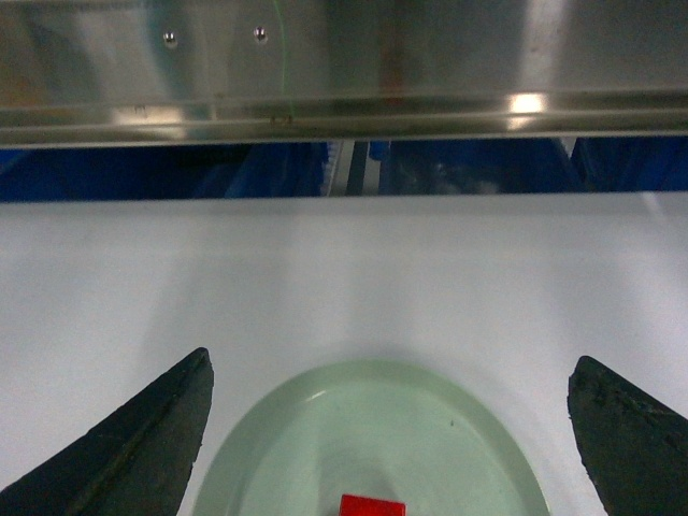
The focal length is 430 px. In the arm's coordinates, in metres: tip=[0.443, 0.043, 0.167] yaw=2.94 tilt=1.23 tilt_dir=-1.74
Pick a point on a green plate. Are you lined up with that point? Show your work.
Green plate: at (376, 429)
Spot straight below the gripper: (395, 515)
Offset right in the image ≈ -0.008 m
Offset up in the image ≈ 0.045 m
Image right, in the arm's axes = (cos(yaw), sin(yaw)) = (cos(2.94), sin(2.94)) = (-0.980, 0.200)
Image up, in the arm's axes = (-sin(yaw), cos(yaw)) = (-0.200, -0.980)
Move = offset right · image right + offset up · image up = -0.008 · (-0.980, 0.200) + 0.045 · (-0.200, -0.980) = (-0.001, -0.046) m
New position = tip + move = (0.443, 0.043) + (-0.001, -0.046) = (0.442, -0.003) m
Distance to move = √((-0.001)² + (-0.046)²) = 0.046 m
Lined up (within 0.02 m)? 0.046 ≥ 0.02, so no
